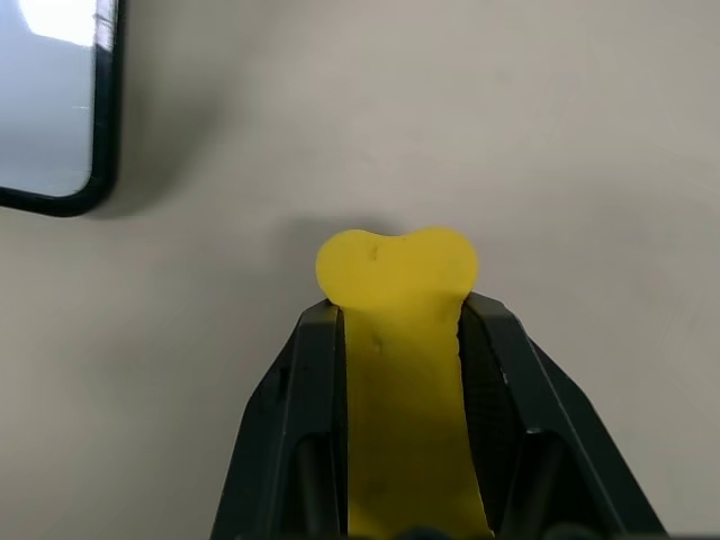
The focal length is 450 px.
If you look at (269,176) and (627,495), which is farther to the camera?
(269,176)

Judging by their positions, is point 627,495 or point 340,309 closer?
point 627,495

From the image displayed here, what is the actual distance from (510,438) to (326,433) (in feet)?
0.089

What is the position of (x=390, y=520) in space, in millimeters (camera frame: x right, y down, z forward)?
(7, 46, 81)

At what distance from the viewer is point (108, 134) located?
3.61 inches

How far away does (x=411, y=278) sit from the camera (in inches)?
3.58

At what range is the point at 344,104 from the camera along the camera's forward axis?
0.112 meters

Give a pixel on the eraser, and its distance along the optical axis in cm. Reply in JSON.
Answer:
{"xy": [396, 264], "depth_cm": 9.2}

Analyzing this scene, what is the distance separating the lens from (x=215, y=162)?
0.106m

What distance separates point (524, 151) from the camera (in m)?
0.118

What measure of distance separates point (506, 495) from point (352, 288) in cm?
4.6

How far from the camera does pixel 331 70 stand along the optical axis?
11.1cm

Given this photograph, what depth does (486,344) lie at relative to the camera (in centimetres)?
7.4

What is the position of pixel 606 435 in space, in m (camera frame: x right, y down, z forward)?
(0.036, 0.024, 0.062)

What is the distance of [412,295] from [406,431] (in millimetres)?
27

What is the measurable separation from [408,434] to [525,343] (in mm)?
29

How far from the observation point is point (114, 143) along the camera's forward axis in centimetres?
9.6
